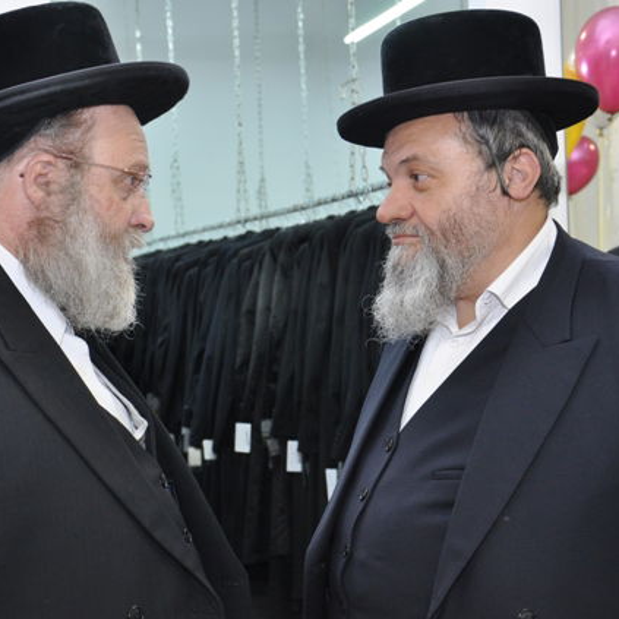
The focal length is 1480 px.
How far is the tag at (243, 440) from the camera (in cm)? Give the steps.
Edges: (243, 422), (242, 453)
Physical size ≈ 10.6 cm
Size in pixels = √((243 − 242)² + (453 − 422)²) = 31 px
Depth = focal length × physical size / size in pixels = 1480 × 10.6 / 31 = 506.1 cm
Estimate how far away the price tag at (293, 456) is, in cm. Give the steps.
Edges: (294, 440), (293, 473)
Physical size ≈ 10.3 cm
Size in pixels = √((294 − 293)² + (473 − 440)²) = 33 px
Depth = focal length × physical size / size in pixels = 1480 × 10.3 / 33 = 461.9 cm
